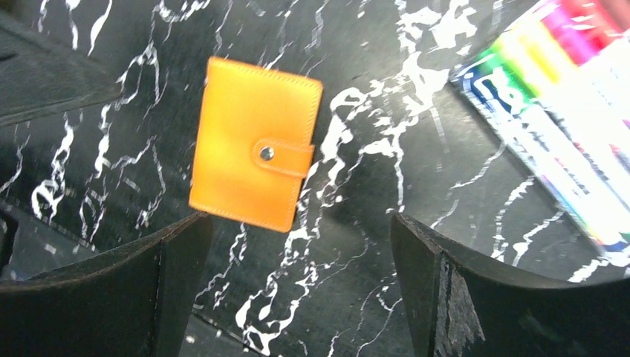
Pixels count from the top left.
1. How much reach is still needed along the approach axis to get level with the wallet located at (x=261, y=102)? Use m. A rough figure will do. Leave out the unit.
0.09
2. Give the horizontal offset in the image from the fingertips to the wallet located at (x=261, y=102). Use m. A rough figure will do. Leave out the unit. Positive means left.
+0.03
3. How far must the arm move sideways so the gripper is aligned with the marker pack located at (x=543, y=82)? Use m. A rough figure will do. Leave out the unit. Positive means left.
-0.13
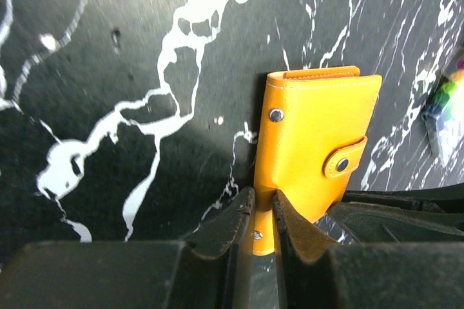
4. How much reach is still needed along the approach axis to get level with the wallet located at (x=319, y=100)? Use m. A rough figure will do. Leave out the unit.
0.02
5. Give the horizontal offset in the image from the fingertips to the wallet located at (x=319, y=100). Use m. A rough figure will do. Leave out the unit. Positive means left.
-0.03
